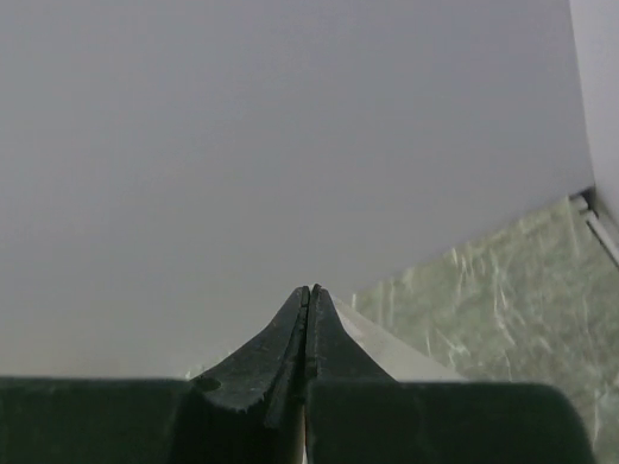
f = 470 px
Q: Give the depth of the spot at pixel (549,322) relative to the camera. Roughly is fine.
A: 542mm
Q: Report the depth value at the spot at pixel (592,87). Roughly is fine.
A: 449mm
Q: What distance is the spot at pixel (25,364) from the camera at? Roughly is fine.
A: 738mm
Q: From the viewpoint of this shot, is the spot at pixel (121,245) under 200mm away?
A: no
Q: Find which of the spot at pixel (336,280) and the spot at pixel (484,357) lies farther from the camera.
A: the spot at pixel (336,280)
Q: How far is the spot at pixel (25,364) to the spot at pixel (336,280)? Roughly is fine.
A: 507mm
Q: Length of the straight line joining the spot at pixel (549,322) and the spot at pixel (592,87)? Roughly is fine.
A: 268mm
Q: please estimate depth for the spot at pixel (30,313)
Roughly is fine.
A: 638mm
